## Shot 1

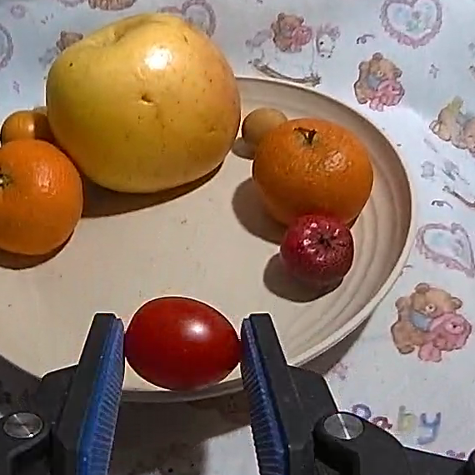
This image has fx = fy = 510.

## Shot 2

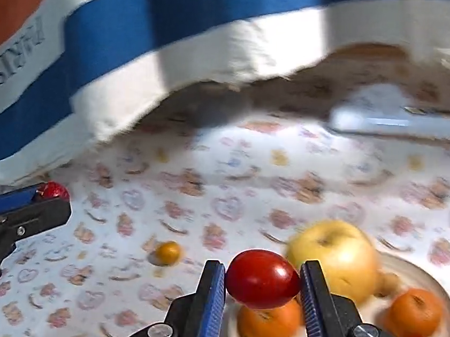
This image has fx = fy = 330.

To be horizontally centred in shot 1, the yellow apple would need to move right.
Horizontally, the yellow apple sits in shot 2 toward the right.
